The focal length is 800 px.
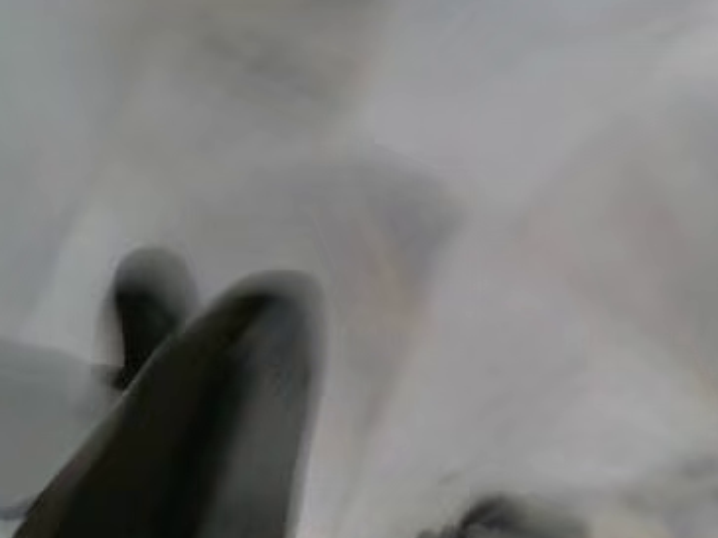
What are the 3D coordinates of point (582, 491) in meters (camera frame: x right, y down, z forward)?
(0.174, 0.173, 0.602)

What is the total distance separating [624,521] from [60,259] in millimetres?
544

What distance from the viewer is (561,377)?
62.2cm

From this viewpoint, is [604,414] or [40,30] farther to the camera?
[40,30]

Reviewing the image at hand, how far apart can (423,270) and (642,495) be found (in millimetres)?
248

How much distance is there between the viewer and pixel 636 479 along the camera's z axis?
1.952ft

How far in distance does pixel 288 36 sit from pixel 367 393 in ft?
1.231

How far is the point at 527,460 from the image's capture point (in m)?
0.616

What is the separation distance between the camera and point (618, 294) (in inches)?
24.69

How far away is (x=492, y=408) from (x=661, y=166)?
24.7 cm

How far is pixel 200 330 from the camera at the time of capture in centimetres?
7.8

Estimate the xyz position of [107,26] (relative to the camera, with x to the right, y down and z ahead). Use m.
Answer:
(-0.253, -0.247, 0.855)

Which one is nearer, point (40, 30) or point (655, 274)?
point (655, 274)

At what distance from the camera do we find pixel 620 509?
23.37 inches

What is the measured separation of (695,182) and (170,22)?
21.23 inches

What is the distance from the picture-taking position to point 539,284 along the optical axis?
64.2cm

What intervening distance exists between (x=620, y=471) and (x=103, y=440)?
1.955 feet

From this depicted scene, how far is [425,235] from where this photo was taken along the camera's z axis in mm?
673

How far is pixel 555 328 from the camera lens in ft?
2.072

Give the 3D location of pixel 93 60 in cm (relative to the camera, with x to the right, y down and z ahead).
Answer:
(-26.5, -21.0, 84.7)
